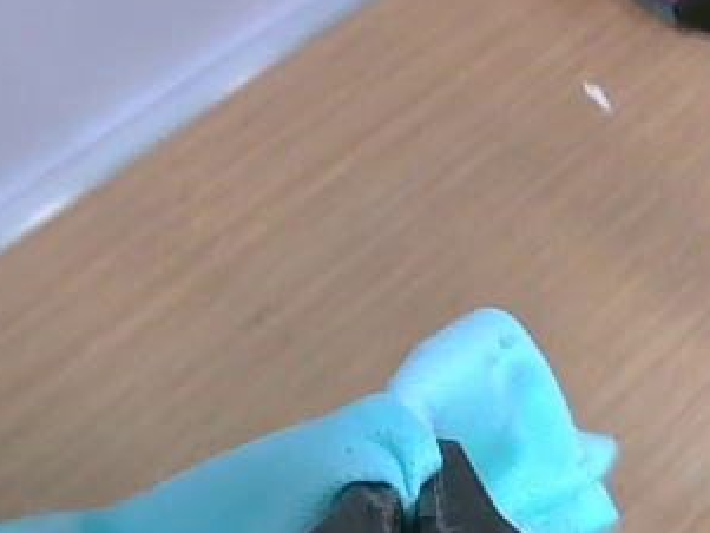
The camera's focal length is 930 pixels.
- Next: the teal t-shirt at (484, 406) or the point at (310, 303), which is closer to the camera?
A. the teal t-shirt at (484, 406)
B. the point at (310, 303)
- A. the teal t-shirt at (484, 406)
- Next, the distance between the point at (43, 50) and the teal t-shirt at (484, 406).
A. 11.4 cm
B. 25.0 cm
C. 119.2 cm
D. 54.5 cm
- D. 54.5 cm
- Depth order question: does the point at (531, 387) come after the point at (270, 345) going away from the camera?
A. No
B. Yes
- A. No
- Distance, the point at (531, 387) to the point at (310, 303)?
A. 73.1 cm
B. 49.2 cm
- B. 49.2 cm
